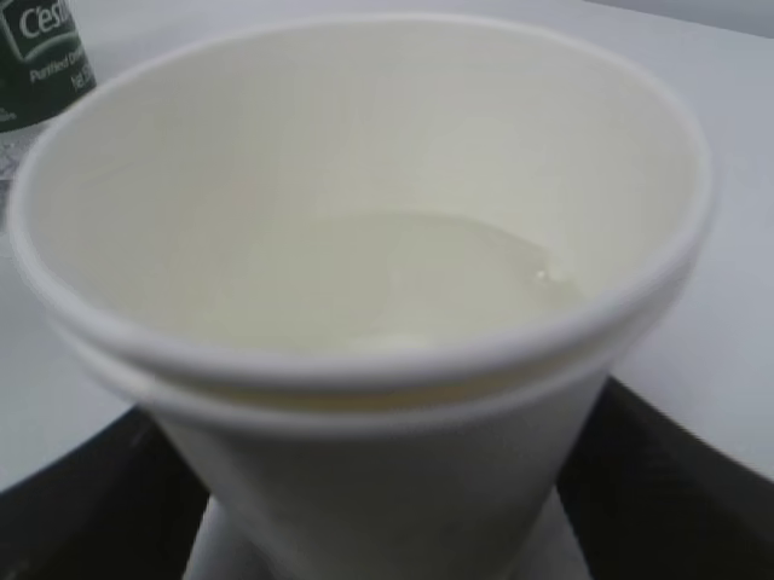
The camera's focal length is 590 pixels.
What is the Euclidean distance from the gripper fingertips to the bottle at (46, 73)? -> ~17.6 cm
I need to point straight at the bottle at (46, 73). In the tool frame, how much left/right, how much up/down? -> left 11.6 cm, up 4.9 cm
